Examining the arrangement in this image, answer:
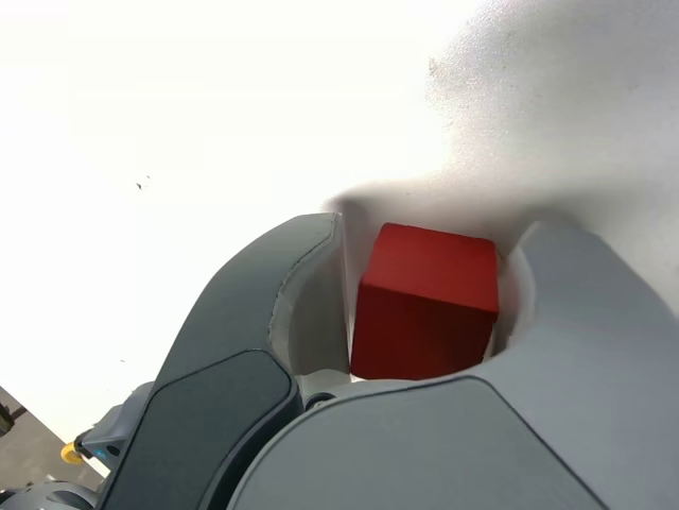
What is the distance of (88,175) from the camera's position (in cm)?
18.4

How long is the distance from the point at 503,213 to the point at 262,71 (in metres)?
0.093

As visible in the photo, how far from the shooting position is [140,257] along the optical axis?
20.2cm

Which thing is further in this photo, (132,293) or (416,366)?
(132,293)

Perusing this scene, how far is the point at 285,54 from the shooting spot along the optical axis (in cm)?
13.2

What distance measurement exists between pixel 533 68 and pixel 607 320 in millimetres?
78

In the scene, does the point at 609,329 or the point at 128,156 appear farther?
the point at 128,156

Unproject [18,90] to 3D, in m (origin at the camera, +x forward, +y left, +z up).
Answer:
(0.171, 0.133, 0.069)

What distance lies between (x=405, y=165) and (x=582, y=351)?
0.292 feet

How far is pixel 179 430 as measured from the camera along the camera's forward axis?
2.52 inches

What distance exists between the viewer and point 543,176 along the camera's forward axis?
129 millimetres

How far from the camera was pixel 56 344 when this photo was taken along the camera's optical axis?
0.270m

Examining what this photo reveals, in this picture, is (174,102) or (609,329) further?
(174,102)

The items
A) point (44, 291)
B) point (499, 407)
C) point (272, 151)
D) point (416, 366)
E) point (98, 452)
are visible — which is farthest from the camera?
point (98, 452)

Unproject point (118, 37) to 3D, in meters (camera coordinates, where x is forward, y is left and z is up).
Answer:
(0.146, 0.078, 0.078)

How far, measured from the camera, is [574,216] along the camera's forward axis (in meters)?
0.132

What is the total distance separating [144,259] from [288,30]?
13.0 cm

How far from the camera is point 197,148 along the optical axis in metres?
0.160

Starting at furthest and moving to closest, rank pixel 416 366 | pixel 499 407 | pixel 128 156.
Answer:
pixel 128 156
pixel 416 366
pixel 499 407

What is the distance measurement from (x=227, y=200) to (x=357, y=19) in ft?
0.275

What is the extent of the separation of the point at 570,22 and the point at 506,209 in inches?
2.16

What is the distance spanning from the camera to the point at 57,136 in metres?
0.178

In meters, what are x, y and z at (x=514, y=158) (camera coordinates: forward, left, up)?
(0.129, -0.055, 0.030)
